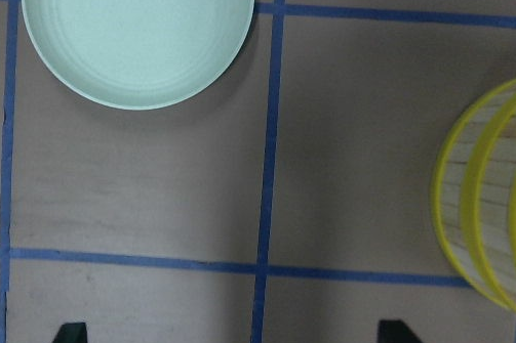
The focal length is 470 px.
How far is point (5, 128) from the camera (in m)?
0.443
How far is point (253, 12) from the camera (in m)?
0.429
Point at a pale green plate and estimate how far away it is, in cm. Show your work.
Pixel: (139, 1)
Edges: (24, 12), (251, 12)
Size in the image = 251 - 24 = 227 px
True size ~ 19.8 cm
Distance = focal length * true size / size in the image = 470 * 19.8 / 227 = 41.0 cm
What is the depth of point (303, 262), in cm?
43.9
